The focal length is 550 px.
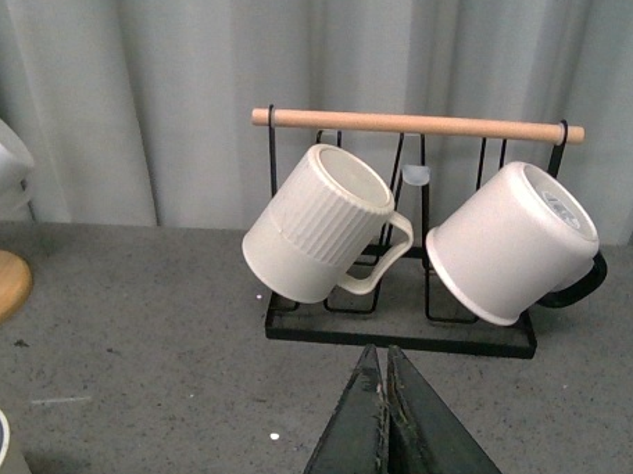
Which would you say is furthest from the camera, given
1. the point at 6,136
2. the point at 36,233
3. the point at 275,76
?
the point at 36,233

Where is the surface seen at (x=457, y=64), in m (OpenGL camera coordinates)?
(0.139, 0.171, -0.543)

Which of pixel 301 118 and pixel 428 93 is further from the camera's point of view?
pixel 428 93

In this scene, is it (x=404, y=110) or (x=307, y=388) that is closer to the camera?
(x=307, y=388)

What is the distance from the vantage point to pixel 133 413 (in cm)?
40.7

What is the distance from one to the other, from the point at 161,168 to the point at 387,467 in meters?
0.548

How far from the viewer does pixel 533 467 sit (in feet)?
1.208

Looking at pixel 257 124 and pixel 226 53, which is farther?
pixel 226 53

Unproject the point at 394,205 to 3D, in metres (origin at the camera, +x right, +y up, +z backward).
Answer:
(0.058, 0.023, -0.408)

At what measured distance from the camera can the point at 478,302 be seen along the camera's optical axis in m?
0.388

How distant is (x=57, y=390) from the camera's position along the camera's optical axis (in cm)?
42.4

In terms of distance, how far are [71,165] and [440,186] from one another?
1.233 feet

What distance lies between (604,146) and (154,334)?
0.473 meters

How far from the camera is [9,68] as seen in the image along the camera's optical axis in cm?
53.7

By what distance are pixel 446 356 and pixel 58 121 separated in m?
0.426

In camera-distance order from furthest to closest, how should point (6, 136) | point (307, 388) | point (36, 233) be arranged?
point (36, 233) > point (6, 136) > point (307, 388)

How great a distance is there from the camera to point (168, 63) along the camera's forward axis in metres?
0.519

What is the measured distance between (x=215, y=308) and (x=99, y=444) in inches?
6.13

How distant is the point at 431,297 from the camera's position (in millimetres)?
515

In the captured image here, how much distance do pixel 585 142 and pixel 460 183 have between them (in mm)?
178

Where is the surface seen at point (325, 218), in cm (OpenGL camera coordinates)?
(0.6, 1.3, -38.0)

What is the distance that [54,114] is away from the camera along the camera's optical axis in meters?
0.535

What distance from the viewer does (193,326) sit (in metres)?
0.485
